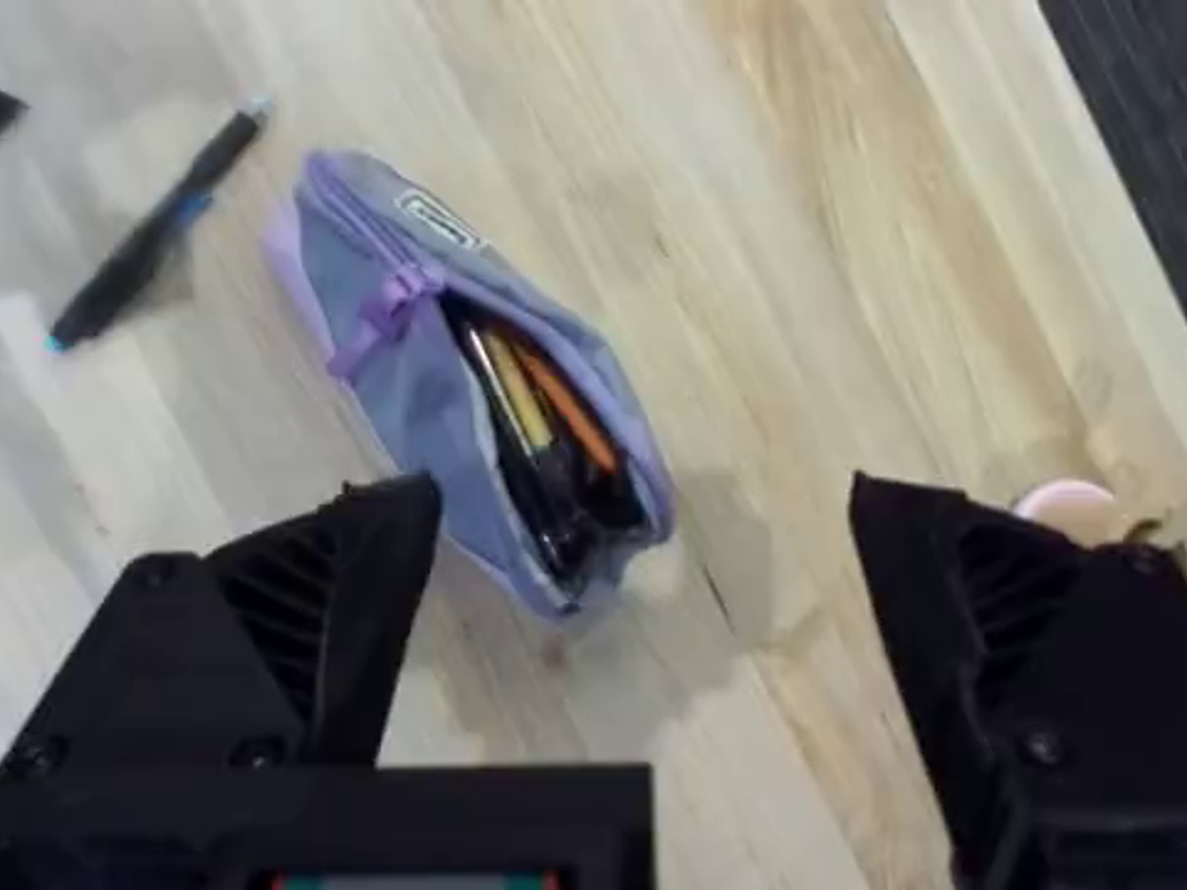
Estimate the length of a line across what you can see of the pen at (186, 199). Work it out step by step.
True size ~ 14.2 cm
Edge pixels: (60, 349), (267, 104)
Size in pixels = sqrt((267 - 60)**2 + (349 - 104)**2) = 321 px
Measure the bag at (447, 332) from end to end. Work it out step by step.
True size ~ 21.1 cm
Edge pixels: (316, 155), (622, 568)
Size in pixels = sqrt((622 - 316)**2 + (568 - 155)**2) = 514 px
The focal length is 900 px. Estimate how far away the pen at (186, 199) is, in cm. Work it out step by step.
Distance from the camera = focal length * true size / size in pixels = 900 * 14.2 / 321 = 39.8 cm
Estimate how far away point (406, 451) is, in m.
0.359
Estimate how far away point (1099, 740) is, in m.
0.110
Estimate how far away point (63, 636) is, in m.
0.389
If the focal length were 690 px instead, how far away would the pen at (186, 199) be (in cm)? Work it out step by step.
Distance from the camera = focal length * true size / size in pixels = 690 * 14.2 / 321 = 30.5 cm
